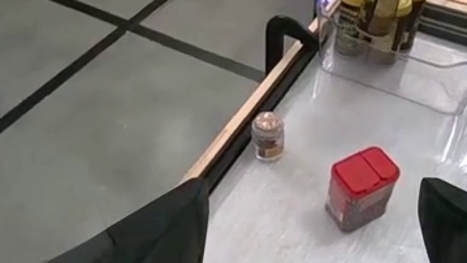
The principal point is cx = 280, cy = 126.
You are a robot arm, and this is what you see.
What is the camera-relative position of the small jar, in cm, with the axes x right, y down, z forward?
(-1.4, 1.3, 52.3)
